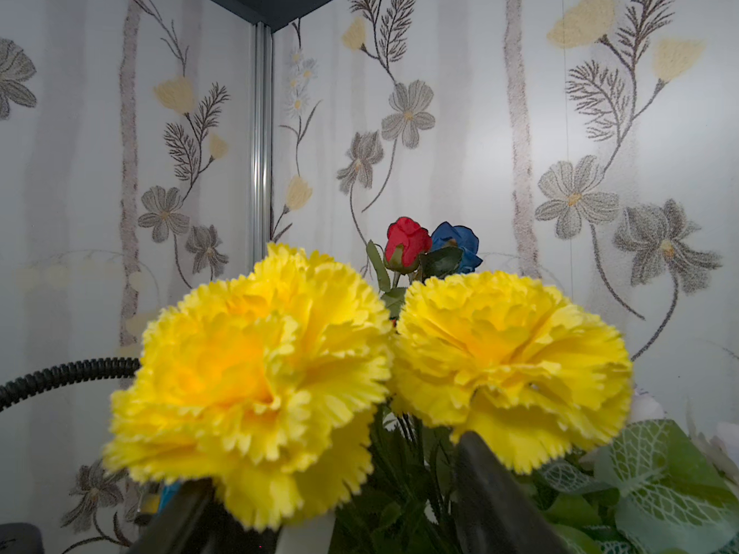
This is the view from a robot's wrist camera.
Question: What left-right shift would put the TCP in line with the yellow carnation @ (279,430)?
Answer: Left by 1.3 cm

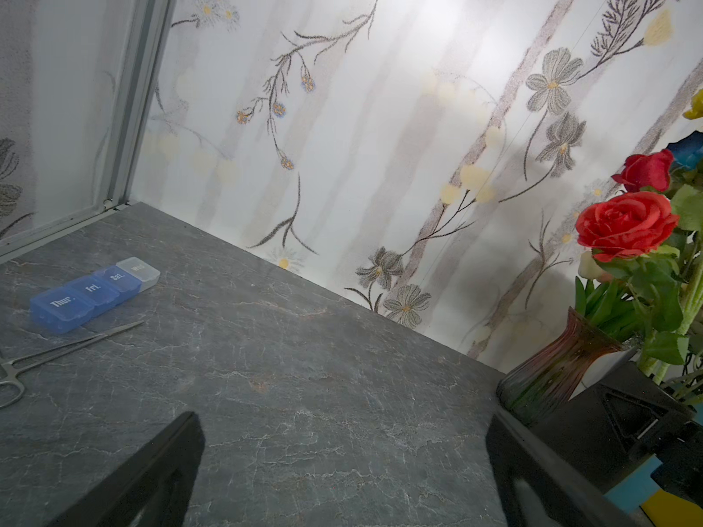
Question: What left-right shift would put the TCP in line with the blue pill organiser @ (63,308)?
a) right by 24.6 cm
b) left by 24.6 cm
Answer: b)

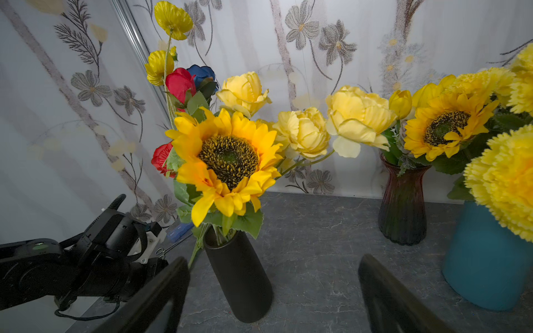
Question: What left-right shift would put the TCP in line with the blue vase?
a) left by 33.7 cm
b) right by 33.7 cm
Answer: b)

